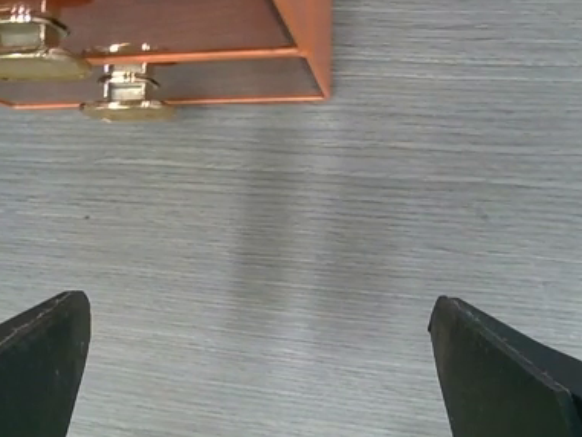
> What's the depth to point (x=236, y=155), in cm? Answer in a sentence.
The photo places point (x=236, y=155) at a depth of 28.4 cm.
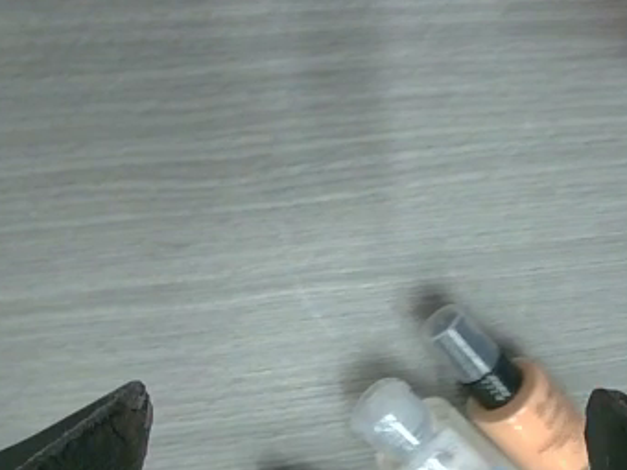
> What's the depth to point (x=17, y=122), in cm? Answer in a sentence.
The photo places point (x=17, y=122) at a depth of 26.5 cm.
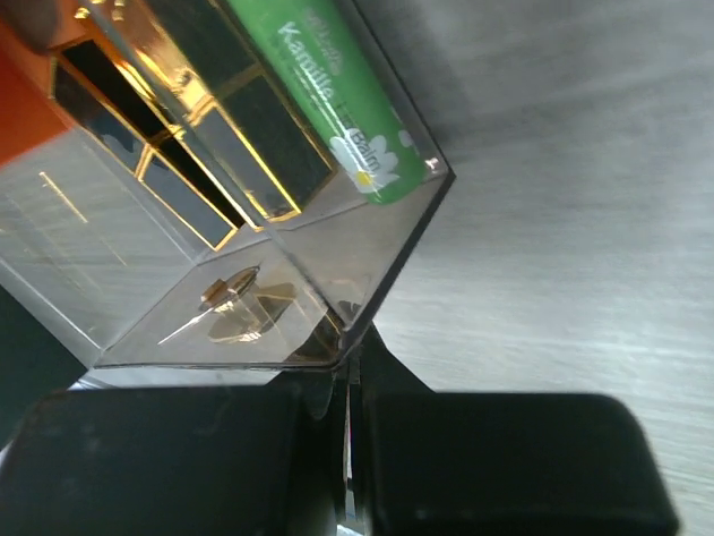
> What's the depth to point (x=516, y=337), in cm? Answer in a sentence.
The photo places point (x=516, y=337) at a depth of 16.0 cm.
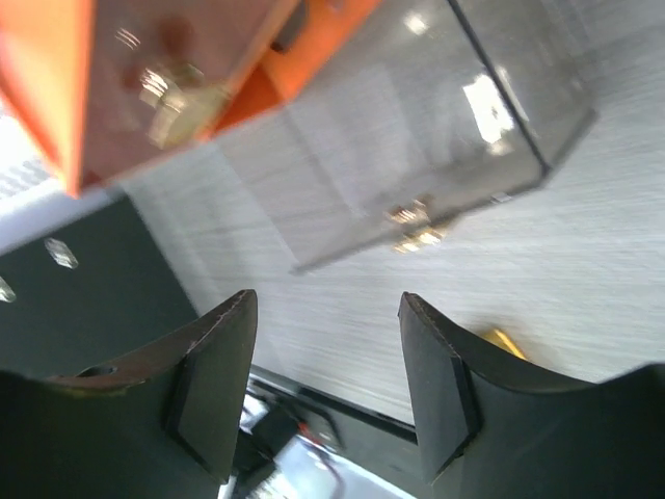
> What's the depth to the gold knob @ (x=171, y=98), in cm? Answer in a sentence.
The photo places the gold knob @ (x=171, y=98) at a depth of 15.0 cm.
